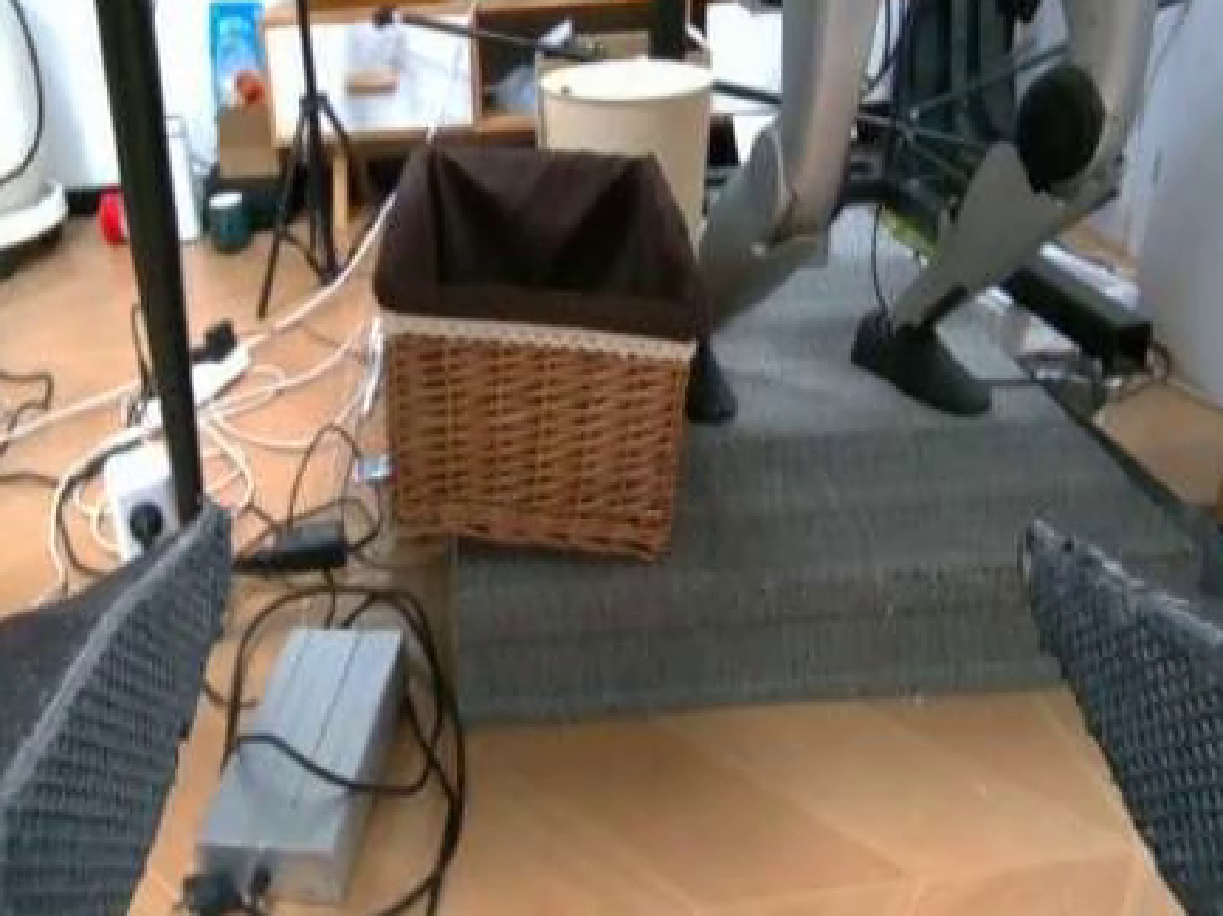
Input: What's the end-to-end length of the wicker basket in centimetres?
Output: 28.8cm
